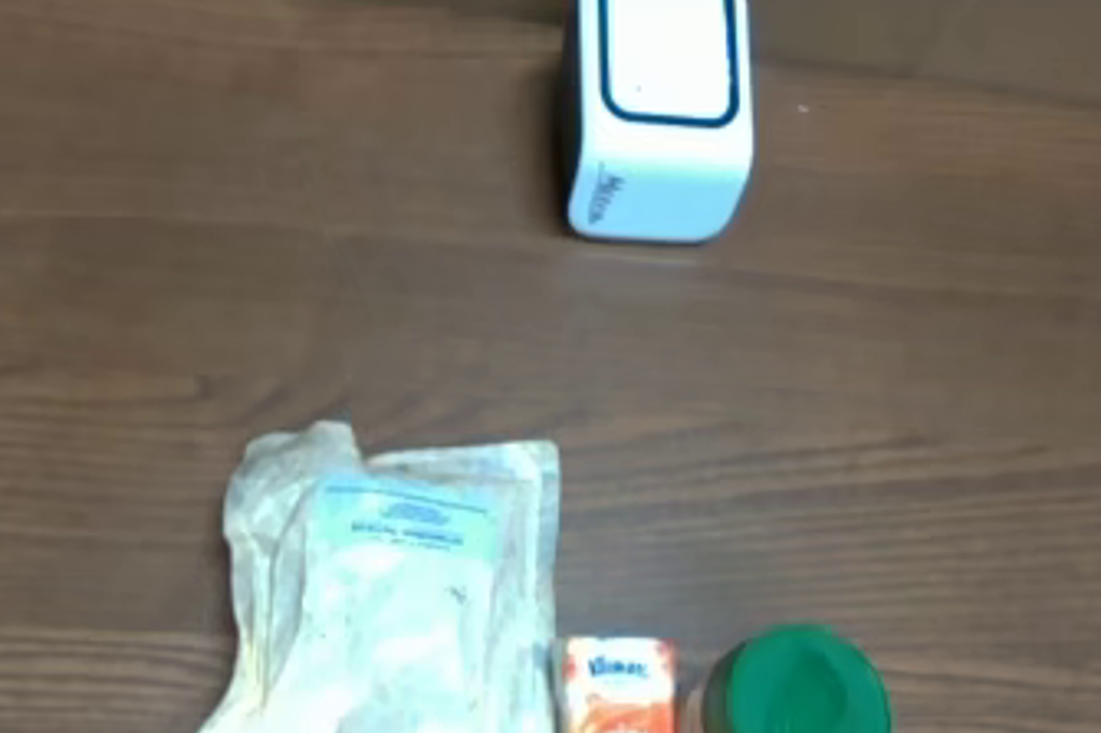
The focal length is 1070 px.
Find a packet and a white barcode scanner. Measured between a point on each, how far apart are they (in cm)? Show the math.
Packet: at (616, 668), depth ≈ 44.1 cm
White barcode scanner: at (658, 34), depth ≈ 52.7 cm
Difference across the image ≈ 30.2 cm
Depth difference = 52.7 - 44.1 = 8.6 cm
Total distance = √(difference across the image² + depth difference²) = √(30.2² + 8.6²) = 31.4 cm
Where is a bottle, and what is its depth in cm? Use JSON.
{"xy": [783, 721], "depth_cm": 39.2}
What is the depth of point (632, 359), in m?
0.543
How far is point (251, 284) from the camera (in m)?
0.518
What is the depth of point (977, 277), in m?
0.611
